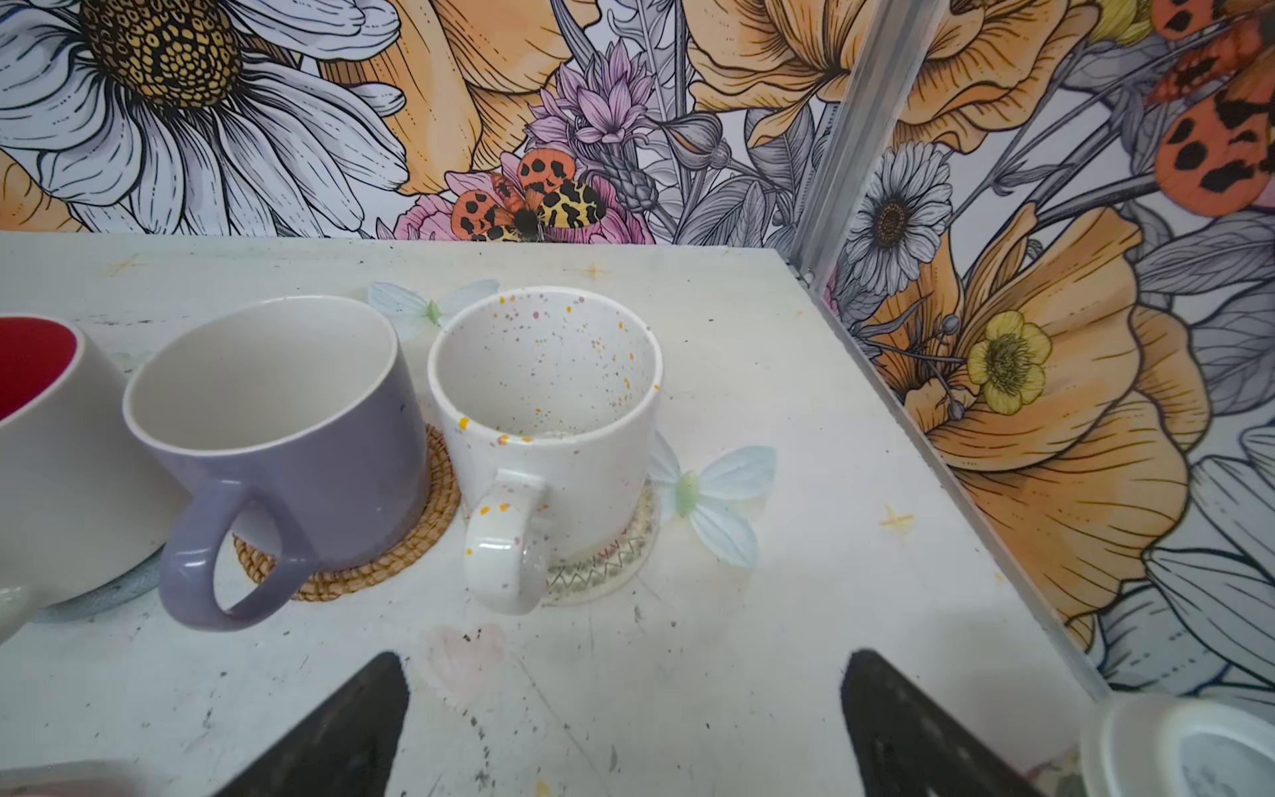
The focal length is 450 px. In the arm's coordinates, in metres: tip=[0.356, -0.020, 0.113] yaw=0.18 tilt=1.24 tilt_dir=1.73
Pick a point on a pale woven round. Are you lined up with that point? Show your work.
Pale woven round: at (607, 565)
Going straight down, the gripper lands at: (607, 767)
Gap right in the picture ≈ -0.002 m
Gap up in the picture ≈ 0.076 m
Picture right, in the arm's axes = (cos(yaw), sin(yaw)) = (cos(0.18), sin(0.18)) = (0.984, 0.179)
Picture up, in the arm's axes = (-sin(yaw), cos(yaw)) = (-0.179, 0.984)
Move = gap right × picture right + gap up × picture up = -0.002 × (0.984, 0.179) + 0.076 × (-0.179, 0.984) = (-0.016, 0.074) m
Target = tip + move = (0.356, -0.020) + (-0.016, 0.074) = (0.340, 0.054) m
Distance to move = √((-0.016)² + 0.074²) = 0.076 m
Lined up (within 0.02 m)? 0.076 ≥ 0.02, so no
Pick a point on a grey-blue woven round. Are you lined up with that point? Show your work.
Grey-blue woven round: at (111, 596)
Going straight down, the gripper lands at: (607, 767)
Gap right in the picture ≈ -0.216 m
Gap up in the picture ≈ 0.049 m
Picture right, in the arm's axes = (cos(yaw), sin(yaw)) = (cos(0.18), sin(0.18)) = (0.984, 0.179)
Picture up, in the arm's axes = (-sin(yaw), cos(yaw)) = (-0.179, 0.984)
Move = gap right × picture right + gap up × picture up = -0.216 × (0.984, 0.179) + 0.049 × (-0.179, 0.984) = (-0.221, 0.010) m
Target = tip + move = (0.356, -0.020) + (-0.221, 0.010) = (0.135, -0.010) m
Distance to move = √((-0.221)² + 0.010²) = 0.221 m
Lined up (within 0.02 m)? 0.221 ≥ 0.02, so no
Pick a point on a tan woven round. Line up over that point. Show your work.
Tan woven round: at (413, 544)
Going straight down, the gripper lands at: (607, 767)
Gap right in the picture ≈ -0.098 m
Gap up in the picture ≈ 0.080 m
Picture right, in the arm's axes = (cos(yaw), sin(yaw)) = (cos(0.18), sin(0.18)) = (0.984, 0.179)
Picture up, in the arm's axes = (-sin(yaw), cos(yaw)) = (-0.179, 0.984)
Move = gap right × picture right + gap up × picture up = -0.098 × (0.984, 0.179) + 0.080 × (-0.179, 0.984) = (-0.111, 0.061) m
Target = tip + move = (0.356, -0.020) + (-0.111, 0.061) = (0.245, 0.041) m
Distance to move = √((-0.111)² + 0.061²) = 0.127 m
Lined up to begin with (within 0.02 m)? 0.127 ≥ 0.02, so no
